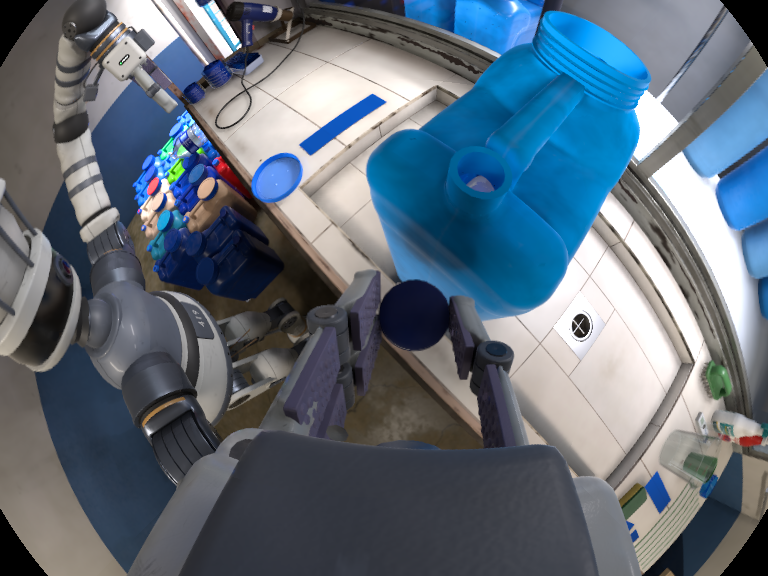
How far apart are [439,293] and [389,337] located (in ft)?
0.116

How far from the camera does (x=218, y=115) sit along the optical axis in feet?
1.932

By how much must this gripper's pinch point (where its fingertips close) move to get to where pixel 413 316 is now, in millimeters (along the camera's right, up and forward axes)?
(1, 4, 9)

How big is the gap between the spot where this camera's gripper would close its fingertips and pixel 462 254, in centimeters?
5.4

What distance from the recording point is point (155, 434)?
0.749ft

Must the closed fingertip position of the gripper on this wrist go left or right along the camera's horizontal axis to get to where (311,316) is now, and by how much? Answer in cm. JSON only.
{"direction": "left", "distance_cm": 4.1}

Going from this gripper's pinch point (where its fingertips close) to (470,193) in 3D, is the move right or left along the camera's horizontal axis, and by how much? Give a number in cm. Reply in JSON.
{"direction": "right", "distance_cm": 2.6}

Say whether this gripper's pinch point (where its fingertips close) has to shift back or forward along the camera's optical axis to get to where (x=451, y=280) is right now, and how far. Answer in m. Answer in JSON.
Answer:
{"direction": "forward", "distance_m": 0.075}

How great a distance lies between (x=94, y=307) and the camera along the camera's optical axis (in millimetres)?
207

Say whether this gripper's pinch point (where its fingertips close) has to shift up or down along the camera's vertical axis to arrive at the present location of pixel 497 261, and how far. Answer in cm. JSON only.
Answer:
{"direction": "up", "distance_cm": 3.3}

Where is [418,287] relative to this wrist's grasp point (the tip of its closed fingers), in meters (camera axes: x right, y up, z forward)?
(0.003, 0.019, 0.010)

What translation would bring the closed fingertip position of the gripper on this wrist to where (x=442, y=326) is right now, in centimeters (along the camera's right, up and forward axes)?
(1.6, -0.2, 0.7)

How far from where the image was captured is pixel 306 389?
0.061 meters

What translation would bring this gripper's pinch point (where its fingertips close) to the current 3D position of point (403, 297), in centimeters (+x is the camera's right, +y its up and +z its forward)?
(-0.5, 1.4, 1.0)

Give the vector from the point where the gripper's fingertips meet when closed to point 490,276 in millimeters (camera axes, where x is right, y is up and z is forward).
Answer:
(47, 25, 15)

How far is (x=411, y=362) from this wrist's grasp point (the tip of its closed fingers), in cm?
30.6

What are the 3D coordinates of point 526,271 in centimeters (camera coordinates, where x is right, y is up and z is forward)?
(7.8, 0.9, 13.2)

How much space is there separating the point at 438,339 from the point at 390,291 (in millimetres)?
36

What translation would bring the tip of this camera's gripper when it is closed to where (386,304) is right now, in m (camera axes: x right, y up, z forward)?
(-0.014, 0.010, 0.011)

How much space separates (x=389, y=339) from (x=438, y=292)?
3.6 centimetres
